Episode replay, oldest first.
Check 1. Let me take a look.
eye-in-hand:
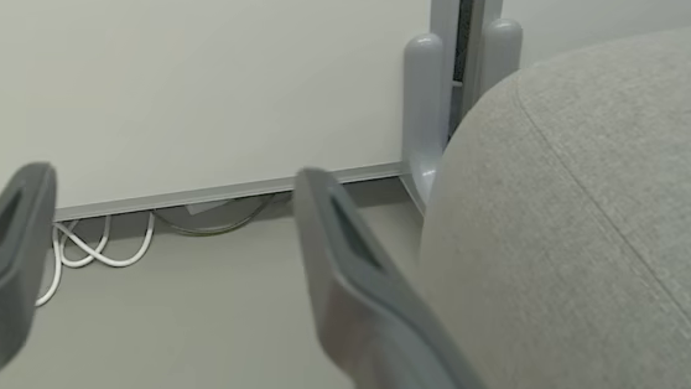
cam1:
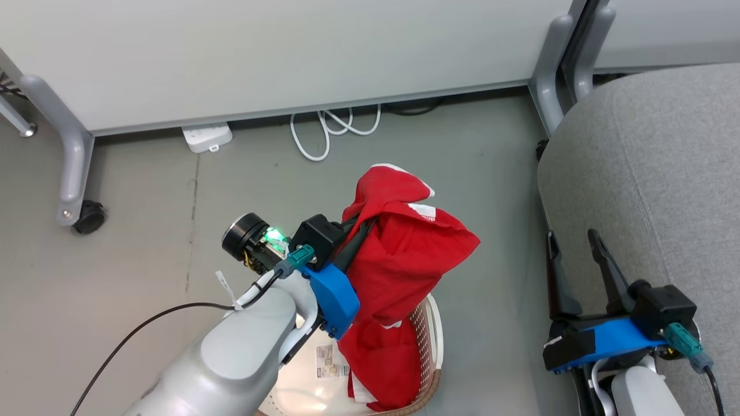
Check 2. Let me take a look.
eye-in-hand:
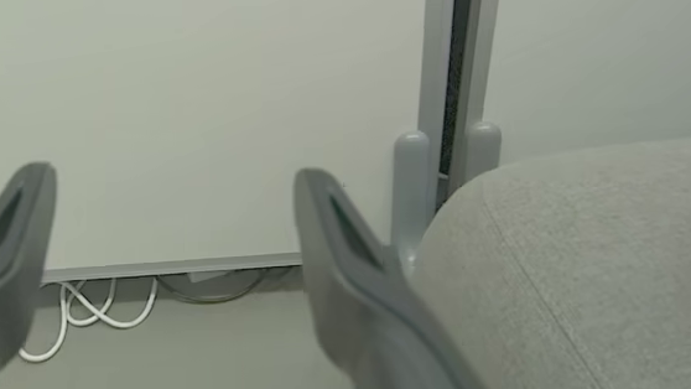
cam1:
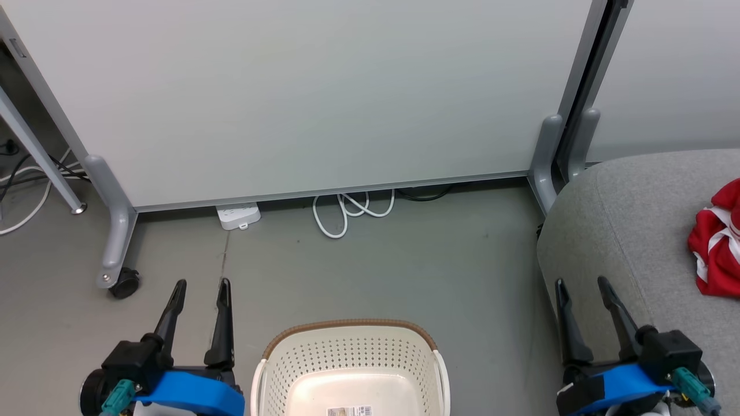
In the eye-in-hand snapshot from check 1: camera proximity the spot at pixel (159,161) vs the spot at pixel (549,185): the spot at pixel (549,185)
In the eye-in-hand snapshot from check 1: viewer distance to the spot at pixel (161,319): 674 millimetres
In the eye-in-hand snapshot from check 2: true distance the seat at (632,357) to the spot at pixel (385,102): 448 millimetres
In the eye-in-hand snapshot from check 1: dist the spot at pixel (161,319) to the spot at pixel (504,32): 486 millimetres
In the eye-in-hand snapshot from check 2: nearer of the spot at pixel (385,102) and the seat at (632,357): the seat at (632,357)
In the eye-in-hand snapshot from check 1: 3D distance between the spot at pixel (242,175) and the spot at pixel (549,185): 444 millimetres
